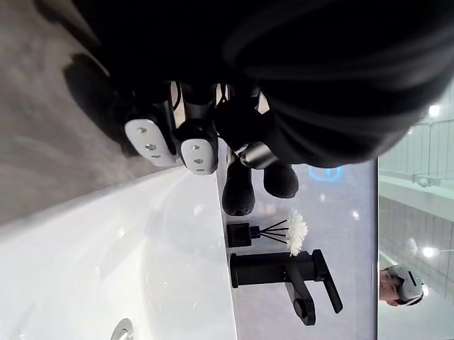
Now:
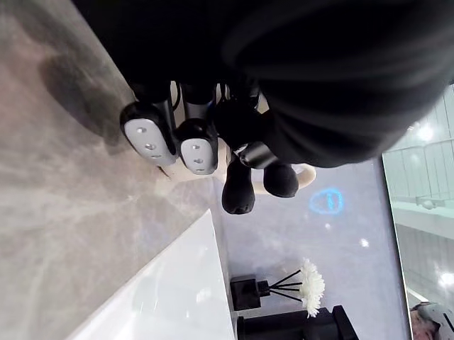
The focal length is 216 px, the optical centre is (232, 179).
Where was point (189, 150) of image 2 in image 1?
on the gripper
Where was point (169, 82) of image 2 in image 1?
on the gripper
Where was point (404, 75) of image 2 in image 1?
on the gripper
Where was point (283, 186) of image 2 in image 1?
on the gripper
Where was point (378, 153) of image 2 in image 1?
on the gripper
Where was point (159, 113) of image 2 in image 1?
on the gripper
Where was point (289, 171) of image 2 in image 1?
on the gripper
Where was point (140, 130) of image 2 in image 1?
on the gripper
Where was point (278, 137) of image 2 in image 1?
on the gripper
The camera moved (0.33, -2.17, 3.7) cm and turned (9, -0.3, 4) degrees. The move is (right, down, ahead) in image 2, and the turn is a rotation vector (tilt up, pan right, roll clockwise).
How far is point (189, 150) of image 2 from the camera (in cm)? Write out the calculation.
Same point in image 1: it moves with the camera, so can't triangulate
Depth: about 10.1 cm
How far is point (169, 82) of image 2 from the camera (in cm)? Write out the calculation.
Same point in image 1: it moves with the camera, so can't triangulate
Depth: about 9.0 cm
